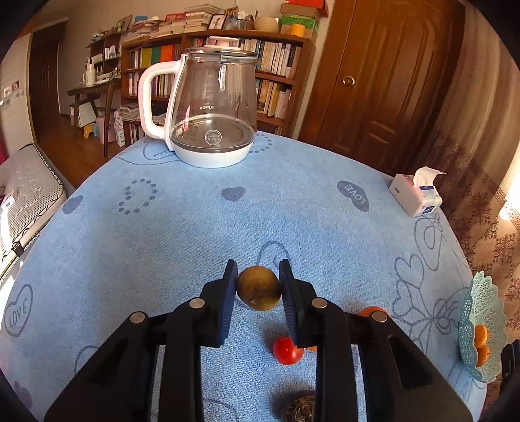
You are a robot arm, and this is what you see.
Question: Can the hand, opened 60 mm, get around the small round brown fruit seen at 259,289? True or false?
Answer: true

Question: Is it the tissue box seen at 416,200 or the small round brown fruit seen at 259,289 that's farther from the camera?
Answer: The tissue box is deeper.

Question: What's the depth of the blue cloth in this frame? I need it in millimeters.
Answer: About 202 mm from the camera.

